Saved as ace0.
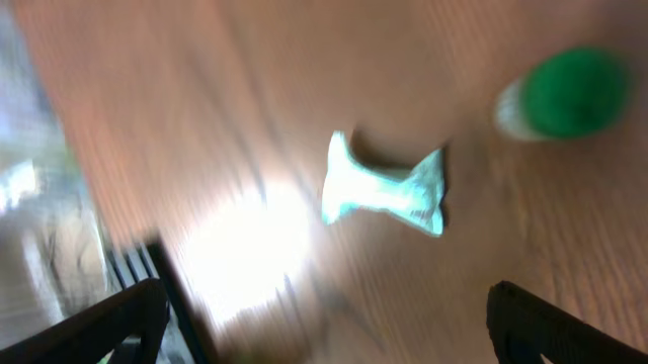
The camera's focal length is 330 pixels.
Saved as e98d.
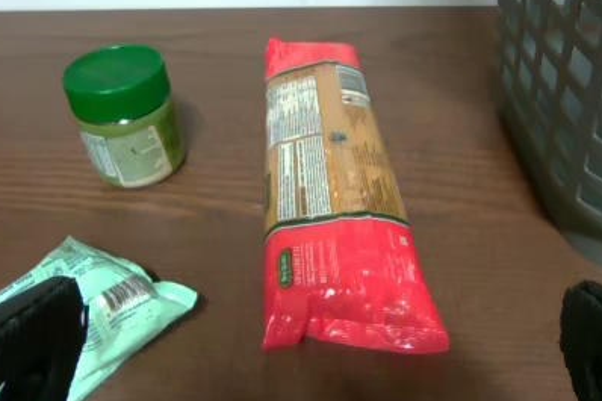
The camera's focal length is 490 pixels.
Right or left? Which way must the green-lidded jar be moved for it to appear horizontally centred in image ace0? left
